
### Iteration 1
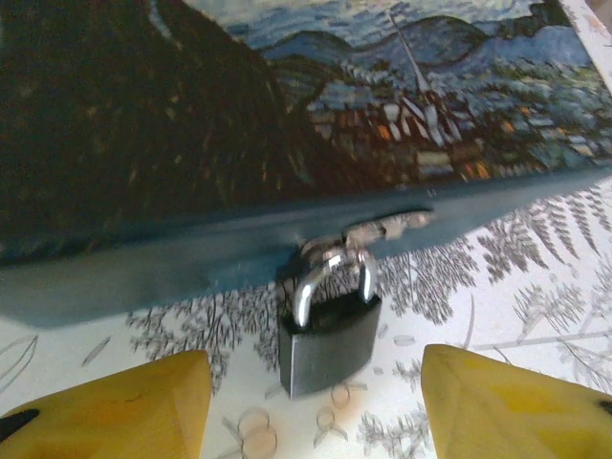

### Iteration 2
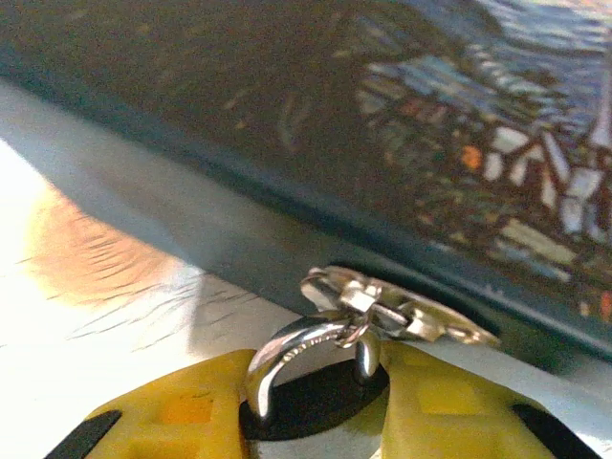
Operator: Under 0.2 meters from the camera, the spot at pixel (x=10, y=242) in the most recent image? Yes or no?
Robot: Yes
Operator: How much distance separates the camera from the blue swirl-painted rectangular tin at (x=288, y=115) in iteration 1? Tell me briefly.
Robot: Roughly 0.066 meters from the viewpoint.
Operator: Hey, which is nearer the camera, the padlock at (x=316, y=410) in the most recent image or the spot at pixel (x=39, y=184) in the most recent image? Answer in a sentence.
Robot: That's the padlock at (x=316, y=410) in the most recent image.
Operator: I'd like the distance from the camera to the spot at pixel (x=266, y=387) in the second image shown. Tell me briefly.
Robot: Roughly 0.073 meters from the viewpoint.
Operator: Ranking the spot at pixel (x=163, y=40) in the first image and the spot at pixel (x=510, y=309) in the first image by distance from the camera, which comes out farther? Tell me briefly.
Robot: Probably the spot at pixel (x=510, y=309) in the first image.
